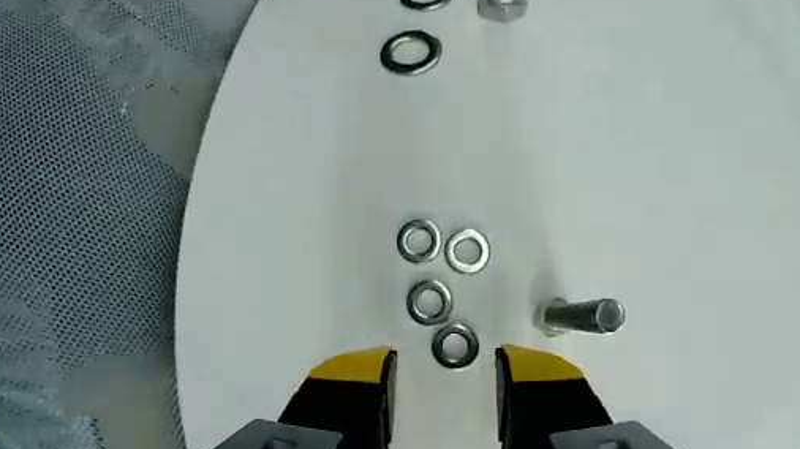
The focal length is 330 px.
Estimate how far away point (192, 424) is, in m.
0.118
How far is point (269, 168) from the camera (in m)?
0.163
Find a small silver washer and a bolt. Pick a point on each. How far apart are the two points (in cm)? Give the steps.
Small silver washer: at (467, 267), depth ≈ 13.7 cm
Bolt: at (501, 2), depth ≈ 17.2 cm
Offset in the image plane ≈ 14.9 cm
Depth offset = 17.2 - 13.7 = 3.5 cm
Distance = √(offset in the image plane² + depth offset²) = √(14.9² + 3.5²) = 15.3 cm
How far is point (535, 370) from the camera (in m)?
0.080
